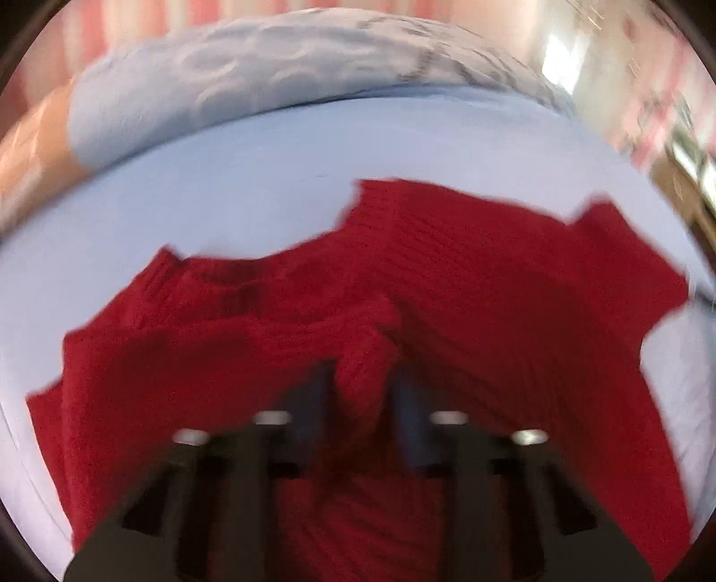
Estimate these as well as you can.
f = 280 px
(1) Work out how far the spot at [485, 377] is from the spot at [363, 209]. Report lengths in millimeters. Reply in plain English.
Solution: Best guess: 122 mm.
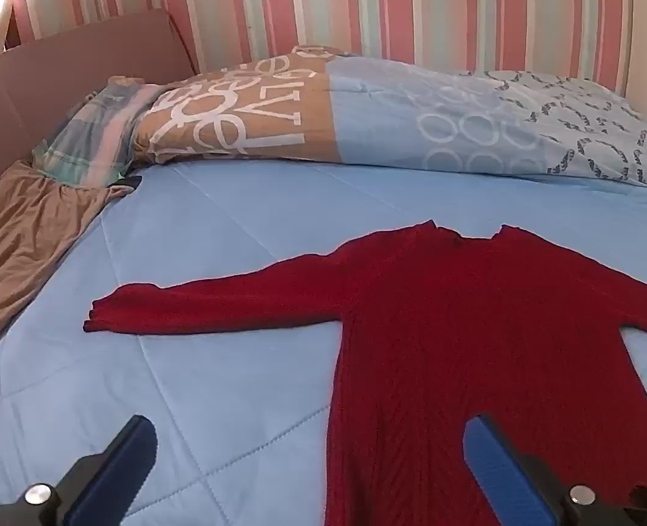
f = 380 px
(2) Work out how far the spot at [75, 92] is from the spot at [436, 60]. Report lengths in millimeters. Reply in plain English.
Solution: Best guess: 1486 mm.
